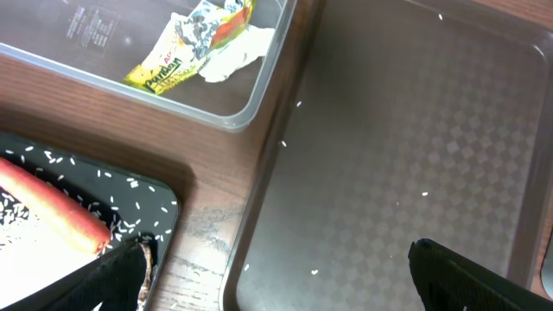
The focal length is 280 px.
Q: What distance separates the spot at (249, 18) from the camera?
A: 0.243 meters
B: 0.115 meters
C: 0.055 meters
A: A: 0.243 meters
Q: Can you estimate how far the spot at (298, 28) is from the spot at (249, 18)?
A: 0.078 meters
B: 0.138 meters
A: A: 0.078 meters
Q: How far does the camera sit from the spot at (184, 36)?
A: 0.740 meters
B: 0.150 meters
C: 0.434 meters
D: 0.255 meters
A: D: 0.255 meters
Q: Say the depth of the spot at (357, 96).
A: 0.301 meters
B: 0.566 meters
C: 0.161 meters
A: A: 0.301 meters
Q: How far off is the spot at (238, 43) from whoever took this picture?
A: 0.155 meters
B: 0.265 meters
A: B: 0.265 meters
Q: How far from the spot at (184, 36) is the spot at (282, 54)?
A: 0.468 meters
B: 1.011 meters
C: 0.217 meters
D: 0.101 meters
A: D: 0.101 meters
